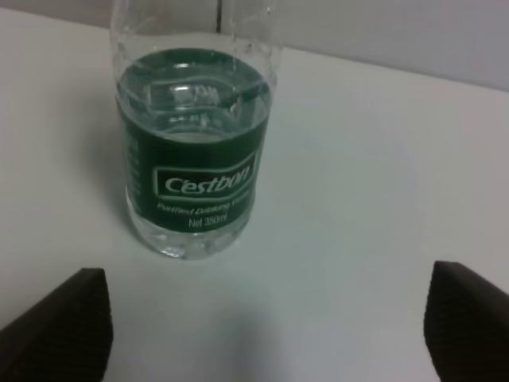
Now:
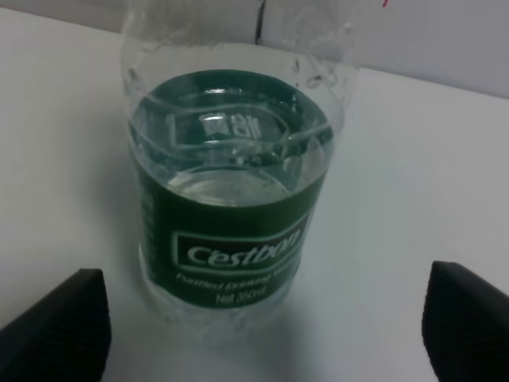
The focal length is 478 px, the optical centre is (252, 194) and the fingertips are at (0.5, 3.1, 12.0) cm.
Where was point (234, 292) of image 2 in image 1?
[202, 217]
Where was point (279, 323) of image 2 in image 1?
[240, 249]
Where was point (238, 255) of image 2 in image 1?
[203, 184]
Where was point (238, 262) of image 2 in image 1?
[204, 190]
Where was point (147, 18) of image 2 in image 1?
[130, 6]
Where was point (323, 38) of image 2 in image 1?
[251, 17]
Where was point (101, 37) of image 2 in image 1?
[88, 30]
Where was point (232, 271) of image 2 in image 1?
[200, 198]
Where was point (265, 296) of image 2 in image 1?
[227, 222]
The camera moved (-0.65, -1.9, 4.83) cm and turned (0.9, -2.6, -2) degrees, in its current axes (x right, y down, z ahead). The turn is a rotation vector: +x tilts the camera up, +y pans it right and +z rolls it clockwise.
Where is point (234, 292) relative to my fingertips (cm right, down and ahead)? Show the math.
Same point in image 1: (202, 217)
Lens distortion: small
Corrected for the turn = (202, 217) rotated by (-0.9, 2.6, 2) degrees = (223, 223)
Shift in y = 223 - 292 = -69 px
Pixels from centre = 223 - 194 = 29 px
Depth = (focal length * move down - pixels from centre * move ahead) / shift = (478 * (-1.9) - 29 * 4.83) / (-69) = (-908.2 - 140.07) / (-69) = -1048.27 / (-69) = 15.2 cm
Right of the camera = (x - centre x) * depth / focal length = (234 - 252) * 15.2 / 478 = -0.6 cm
Down from the camera = (y - centre y) * depth / focal length = (292 - 194) * 15.2 / 478 = 3.1 cm
From the fingertips = (right, down, depth) - fingertips = (-0.6, 3.1, 15.2) - (0.5, 3.1, 12.0) = (-1.1, 0.0, 3.2) cm
Between the fingers? no
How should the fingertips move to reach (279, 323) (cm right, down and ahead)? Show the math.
Same point in image 1: (240, 249)
Lens distortion: small
Corrected for the turn = (240, 249) rotated by (-0.9, 2.6, 2) degrees = (260, 257)
Shift in y = 257 - 323 = -66 px
Pixels from centre = 257 - 194 = 63 px
Depth = (focal length * move down - pixels from centre * move ahead) / shift = (478 * (-1.9) - 63 * 4.83) / (-66) = (-908.2 - 304.29) / (-66) = -1212.49 / (-66) = 18.4 cm
Right of the camera = (x - centre x) * depth / focal length = (279 - 252) * 18.4 / 478 = 1.0 cm
Down from the camera = (y - centre y) * depth / focal length = (323 - 194) * 18.4 / 478 = 5.0 cm
From the fingertips = (right, down, depth) - fingertips = (1.0, 5.0, 18.4) - (0.5, 3.1, 12.0) = (0.5, 1.9, 6.4) cm
Between the fingers? no
